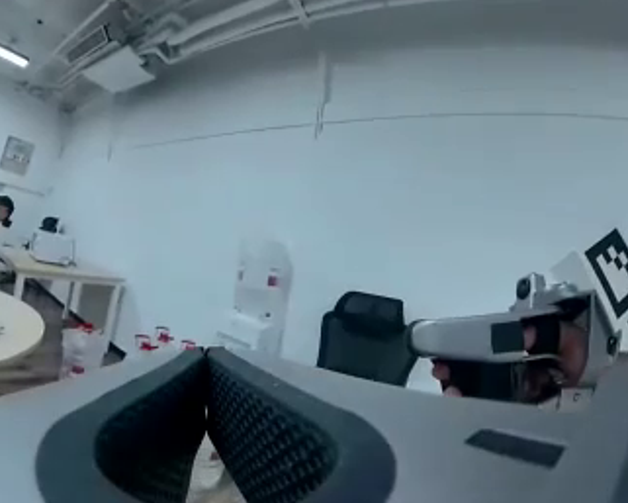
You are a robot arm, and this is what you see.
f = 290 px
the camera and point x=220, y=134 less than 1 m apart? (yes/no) no
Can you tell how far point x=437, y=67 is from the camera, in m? 1.93
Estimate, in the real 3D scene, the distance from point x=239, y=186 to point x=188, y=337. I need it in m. 1.37
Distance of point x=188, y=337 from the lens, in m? 2.33
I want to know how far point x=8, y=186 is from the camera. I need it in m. 3.28
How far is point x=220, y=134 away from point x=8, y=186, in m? 4.56
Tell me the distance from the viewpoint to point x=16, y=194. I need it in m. 3.47
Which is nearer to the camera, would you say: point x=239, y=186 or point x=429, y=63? point x=429, y=63
